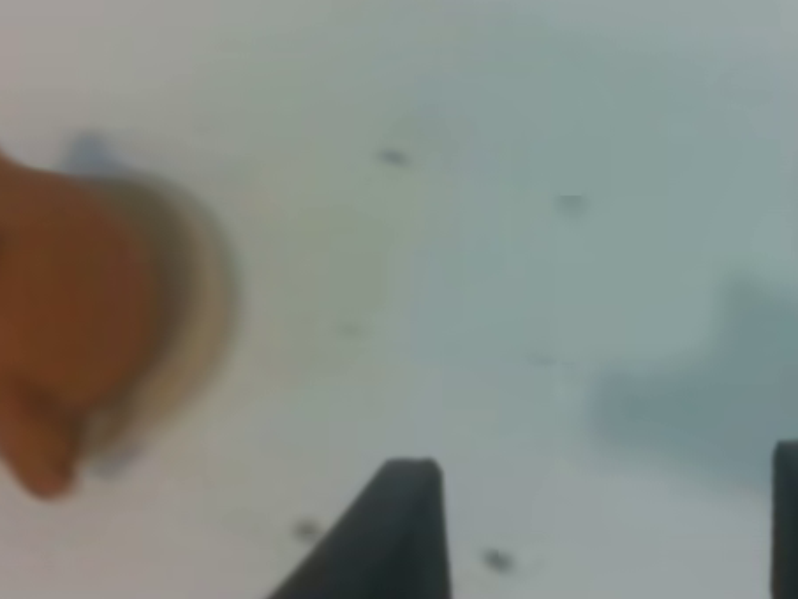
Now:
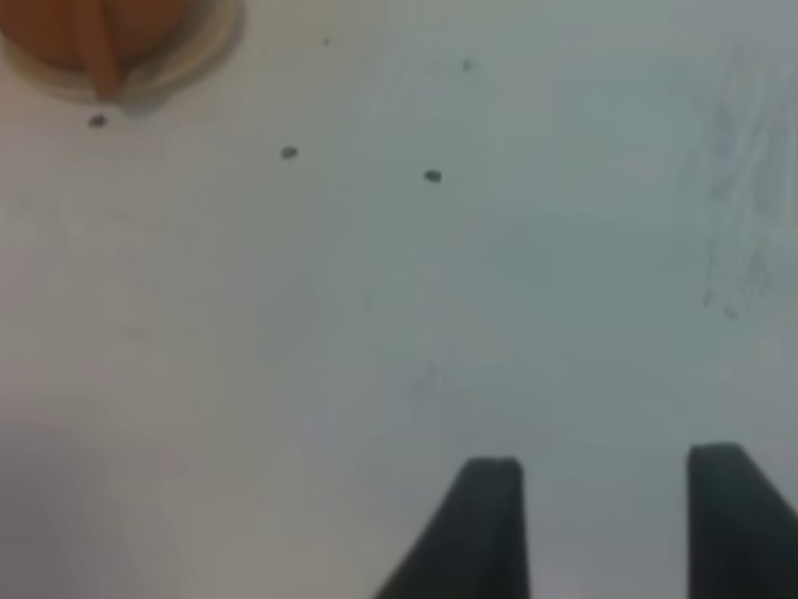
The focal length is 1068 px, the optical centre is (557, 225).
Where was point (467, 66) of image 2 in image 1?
[542, 401]
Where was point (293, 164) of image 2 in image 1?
hidden
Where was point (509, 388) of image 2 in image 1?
out of view
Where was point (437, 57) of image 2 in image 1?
[501, 387]
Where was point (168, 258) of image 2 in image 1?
out of view
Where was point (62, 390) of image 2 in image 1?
out of view
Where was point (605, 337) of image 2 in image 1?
out of view
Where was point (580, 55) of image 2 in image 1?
[690, 370]
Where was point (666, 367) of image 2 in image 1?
out of view
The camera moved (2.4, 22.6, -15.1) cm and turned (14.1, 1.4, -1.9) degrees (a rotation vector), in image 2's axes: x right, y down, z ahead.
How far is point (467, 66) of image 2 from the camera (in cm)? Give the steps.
In image 1: (542, 401)
Lens distortion: small
Without the rotation = (542, 401) rotated by (-14.1, -1.4, 1.9) degrees = (503, 688)
Disparity in y = 688 - 66 = 622 px
Pixels from centre = 688 - 225 = 463 px
Depth = (focal length * move down - pixels from centre * move ahead) / disparity = (1068 * 22.6 - 463 * (-15.1)) / 622 = (24136.8 - (-6991.3)) / 622 = 31128.1 / 622 = 50.0 cm
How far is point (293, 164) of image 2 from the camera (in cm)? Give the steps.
In image 1: hidden, so can't triangulate
Depth ≈ 46.1 cm
